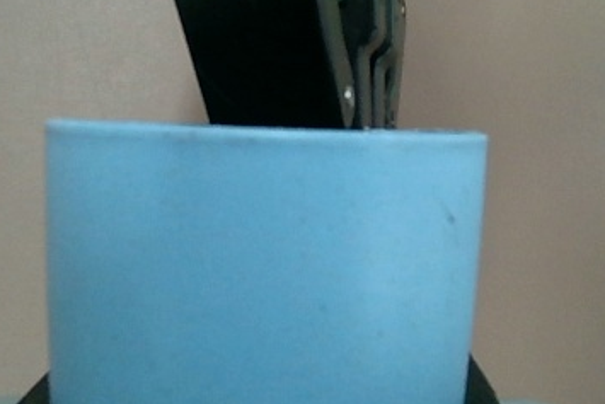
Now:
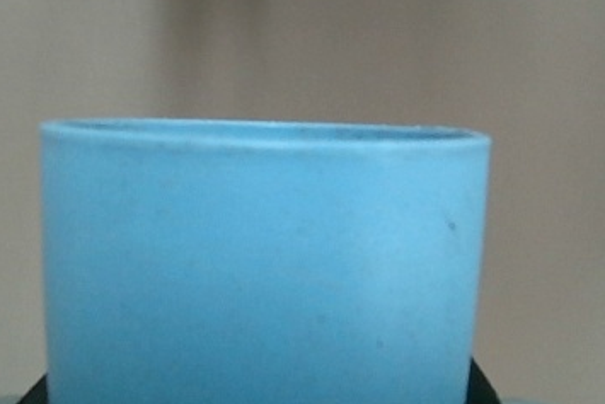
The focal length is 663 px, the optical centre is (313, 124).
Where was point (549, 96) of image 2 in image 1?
[497, 330]
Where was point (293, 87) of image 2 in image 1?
hidden
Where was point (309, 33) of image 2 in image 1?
hidden
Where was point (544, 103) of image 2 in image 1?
[492, 337]
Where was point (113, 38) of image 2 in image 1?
hidden
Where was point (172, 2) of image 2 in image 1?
hidden
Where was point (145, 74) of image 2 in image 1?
hidden
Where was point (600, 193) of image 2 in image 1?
out of view
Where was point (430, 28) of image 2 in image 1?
hidden
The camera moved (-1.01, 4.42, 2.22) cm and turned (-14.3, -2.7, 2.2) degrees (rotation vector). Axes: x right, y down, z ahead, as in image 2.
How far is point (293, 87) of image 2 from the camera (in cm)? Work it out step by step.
Same point in image 1: hidden, so can't triangulate
Depth ≈ 45.9 cm
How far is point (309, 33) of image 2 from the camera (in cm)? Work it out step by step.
Same point in image 1: hidden, so can't triangulate
Depth ≈ 46.1 cm
